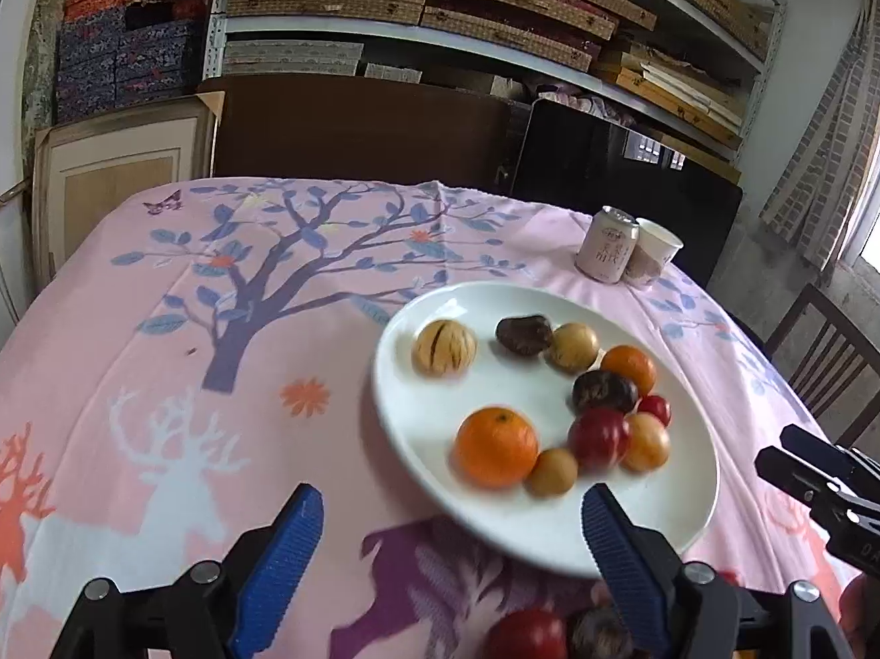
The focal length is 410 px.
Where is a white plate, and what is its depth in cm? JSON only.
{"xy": [431, 440], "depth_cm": 24.4}
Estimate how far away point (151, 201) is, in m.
0.412
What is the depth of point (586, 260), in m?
0.498
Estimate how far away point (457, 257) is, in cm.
44.4
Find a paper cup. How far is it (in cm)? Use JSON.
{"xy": [655, 255], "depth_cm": 47.5}
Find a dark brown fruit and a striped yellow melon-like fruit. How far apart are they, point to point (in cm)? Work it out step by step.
Dark brown fruit: at (523, 335), depth: about 31.1 cm
Striped yellow melon-like fruit: at (445, 347), depth: about 26.5 cm
Gap in the image plane: about 6.1 cm
Depth gap = 31.1 - 26.5 = 4.6 cm
Distance = sqrt(gap in the image plane^2 + depth gap^2) = sqrt(6.1^2 + 4.6^2) = 7.6 cm
